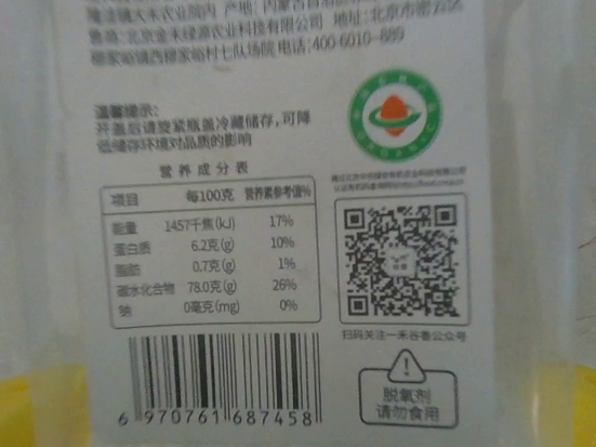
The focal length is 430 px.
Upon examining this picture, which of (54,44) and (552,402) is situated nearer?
(552,402)

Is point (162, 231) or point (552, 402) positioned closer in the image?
point (552, 402)

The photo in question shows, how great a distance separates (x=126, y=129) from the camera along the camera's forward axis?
0.393 feet

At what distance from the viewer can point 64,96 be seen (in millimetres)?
118

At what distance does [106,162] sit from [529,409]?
0.133 m

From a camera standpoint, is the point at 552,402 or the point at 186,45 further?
the point at 186,45

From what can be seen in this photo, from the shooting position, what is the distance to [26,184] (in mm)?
121

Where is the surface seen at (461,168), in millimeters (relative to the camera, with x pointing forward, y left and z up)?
(108, -42, 14)

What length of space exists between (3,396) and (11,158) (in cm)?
7.3

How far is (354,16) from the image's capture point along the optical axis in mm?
106

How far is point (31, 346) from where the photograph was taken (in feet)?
0.412

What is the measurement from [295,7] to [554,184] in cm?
7.9

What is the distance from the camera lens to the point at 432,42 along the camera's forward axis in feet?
0.343

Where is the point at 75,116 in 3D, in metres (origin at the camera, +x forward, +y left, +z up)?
(0.118, 0.062, 0.030)

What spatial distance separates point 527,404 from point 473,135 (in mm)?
72

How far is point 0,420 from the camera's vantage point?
0.067m

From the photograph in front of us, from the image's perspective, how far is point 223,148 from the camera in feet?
0.395
